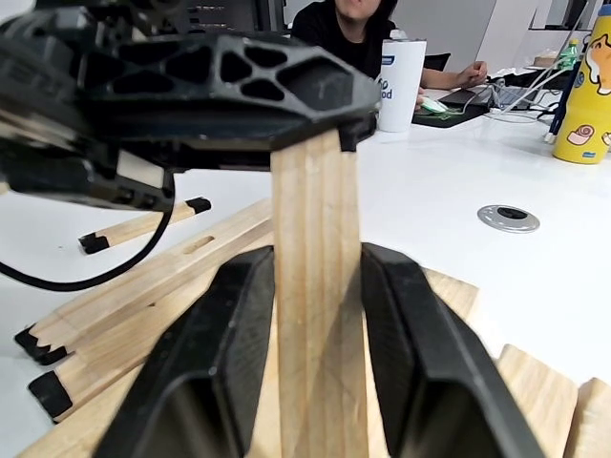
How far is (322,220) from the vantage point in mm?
92

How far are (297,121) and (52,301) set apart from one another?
0.894 feet

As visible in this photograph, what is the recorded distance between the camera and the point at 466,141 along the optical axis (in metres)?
0.566

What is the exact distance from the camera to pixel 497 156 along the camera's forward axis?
0.486 metres

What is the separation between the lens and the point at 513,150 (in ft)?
1.680

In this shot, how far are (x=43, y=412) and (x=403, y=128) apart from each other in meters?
0.697

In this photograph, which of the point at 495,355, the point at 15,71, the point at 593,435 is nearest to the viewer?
the point at 15,71

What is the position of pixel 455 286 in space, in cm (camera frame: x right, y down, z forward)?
(10.2, 2.9, 20.1)

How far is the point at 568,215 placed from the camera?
1.054ft

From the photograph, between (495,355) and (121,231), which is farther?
(121,231)

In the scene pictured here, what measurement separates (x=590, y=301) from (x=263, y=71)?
278 mm

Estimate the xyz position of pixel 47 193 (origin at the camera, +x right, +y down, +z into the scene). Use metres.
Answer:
(-0.078, -0.015, 0.086)

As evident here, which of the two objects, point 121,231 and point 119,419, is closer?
point 119,419

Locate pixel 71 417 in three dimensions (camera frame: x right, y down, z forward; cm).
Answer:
(-11.9, 8.6, 14.3)

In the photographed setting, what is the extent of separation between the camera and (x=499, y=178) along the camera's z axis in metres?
0.409

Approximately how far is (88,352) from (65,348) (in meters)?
0.017

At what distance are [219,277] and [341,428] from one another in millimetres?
63

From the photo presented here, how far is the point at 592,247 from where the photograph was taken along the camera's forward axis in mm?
271

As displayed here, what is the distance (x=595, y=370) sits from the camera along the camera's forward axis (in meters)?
0.170

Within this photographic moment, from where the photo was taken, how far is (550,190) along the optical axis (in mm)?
374

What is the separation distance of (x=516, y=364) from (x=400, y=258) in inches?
5.31

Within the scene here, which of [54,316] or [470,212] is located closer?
[54,316]

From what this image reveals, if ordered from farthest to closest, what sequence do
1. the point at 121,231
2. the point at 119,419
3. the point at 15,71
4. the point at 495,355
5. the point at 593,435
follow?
the point at 121,231
the point at 495,355
the point at 593,435
the point at 15,71
the point at 119,419
